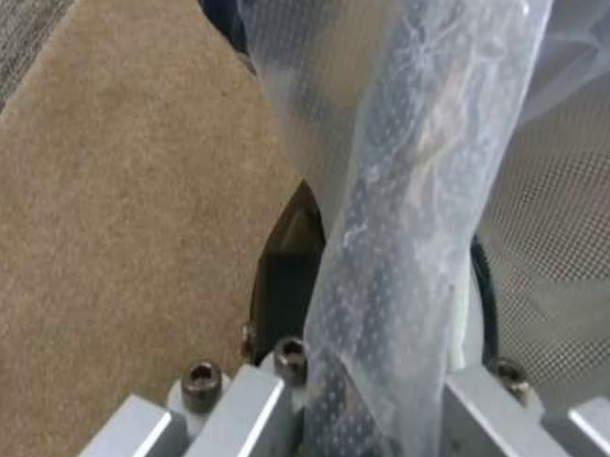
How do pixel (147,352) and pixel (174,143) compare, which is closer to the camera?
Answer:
pixel (147,352)
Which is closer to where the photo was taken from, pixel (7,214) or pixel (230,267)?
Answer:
pixel (7,214)
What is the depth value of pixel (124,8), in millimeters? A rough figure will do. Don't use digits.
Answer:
four hundred seventy-four millimetres
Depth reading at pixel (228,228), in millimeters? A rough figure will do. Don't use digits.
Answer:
four hundred forty-eight millimetres
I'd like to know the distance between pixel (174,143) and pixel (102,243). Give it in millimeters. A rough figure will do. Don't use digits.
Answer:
one hundred seven millimetres
